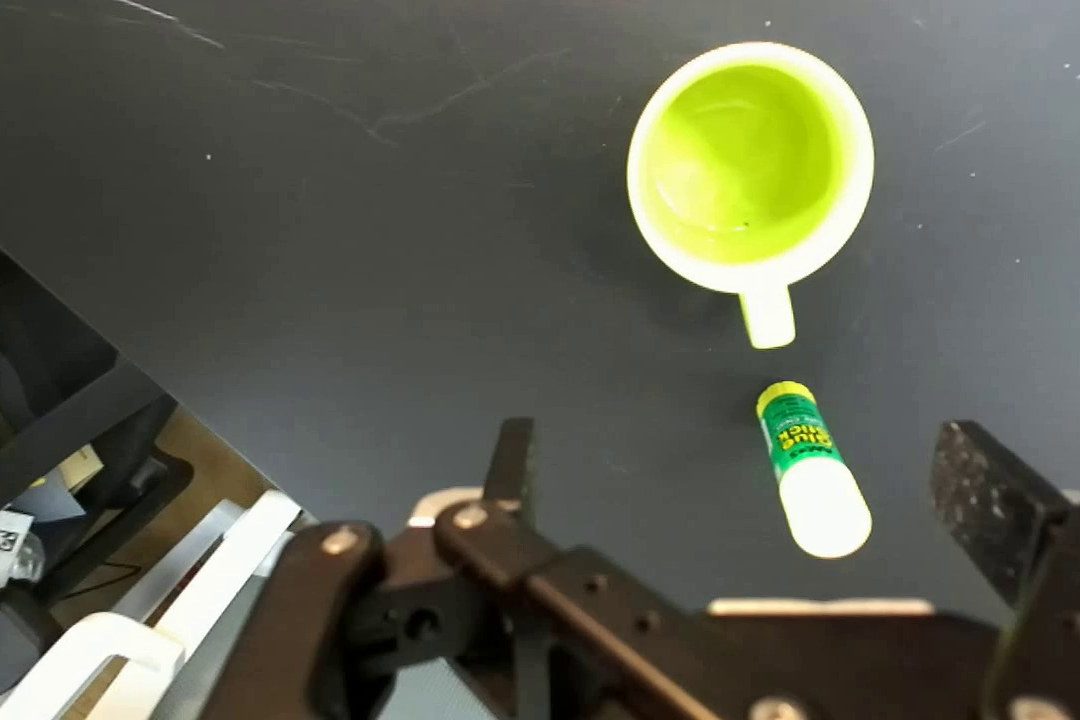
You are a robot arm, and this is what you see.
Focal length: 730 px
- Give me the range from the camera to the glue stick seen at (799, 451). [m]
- ~0.316 m.
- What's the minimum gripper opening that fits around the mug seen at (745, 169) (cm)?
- ~8.6 cm.
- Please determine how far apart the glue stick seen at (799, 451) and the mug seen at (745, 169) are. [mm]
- ~133 mm.
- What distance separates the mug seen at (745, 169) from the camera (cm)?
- ~34.4 cm.
